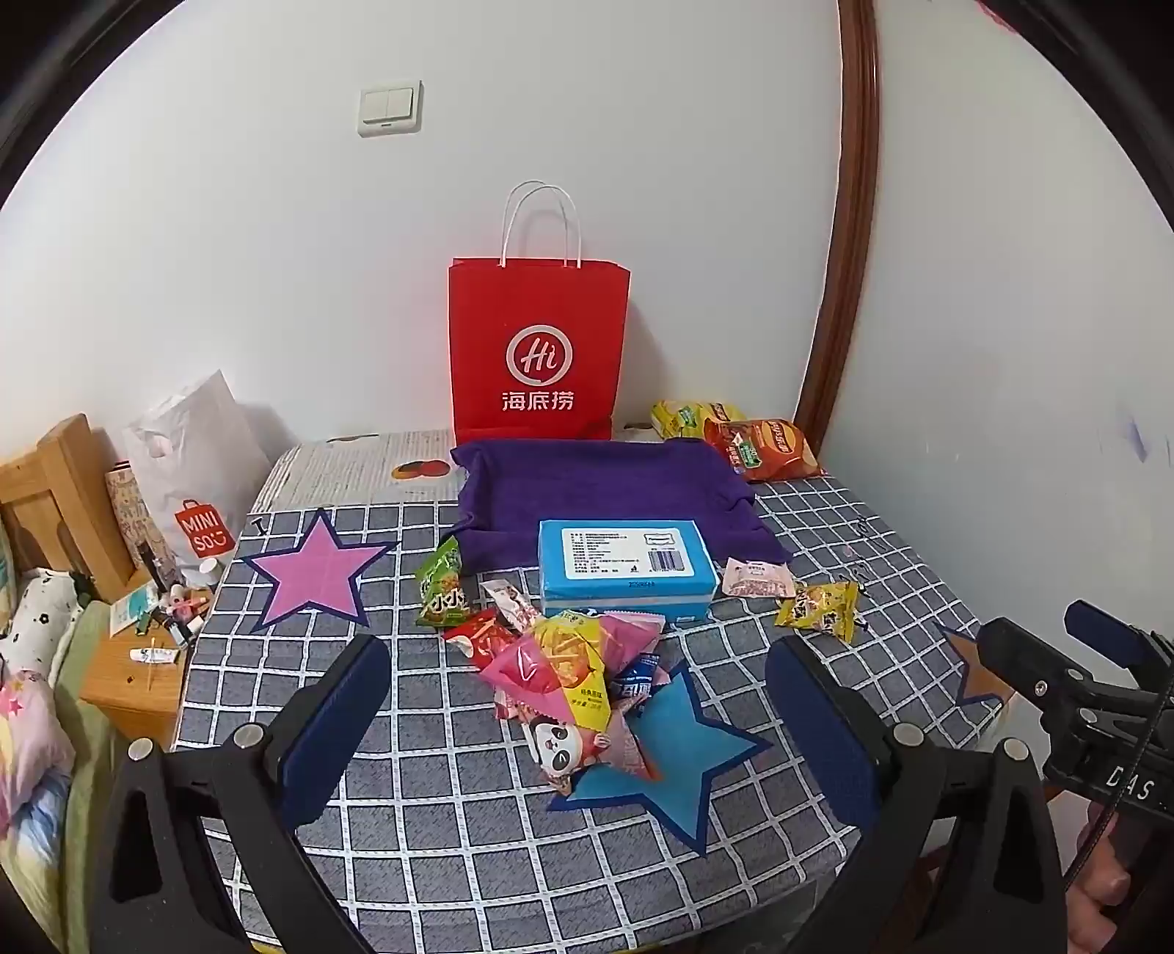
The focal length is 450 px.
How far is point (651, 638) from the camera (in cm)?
32.0
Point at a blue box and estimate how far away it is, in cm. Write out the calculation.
Position in the image: (593, 564)
Endpoints: (540, 570), (715, 570)
Size in pixels = 715 - 540 = 175 px
Actual size: about 15.7 cm
Distance = focal length * actual size / size in pixels = 450 * 15.7 / 175 = 40.4 cm
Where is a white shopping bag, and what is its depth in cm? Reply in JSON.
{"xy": [197, 459], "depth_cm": 45.6}
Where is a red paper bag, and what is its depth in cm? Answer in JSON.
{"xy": [536, 329], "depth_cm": 52.9}
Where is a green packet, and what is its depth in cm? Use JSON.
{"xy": [446, 607], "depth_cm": 36.7}
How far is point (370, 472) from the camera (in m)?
0.581
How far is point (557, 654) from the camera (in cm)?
29.5
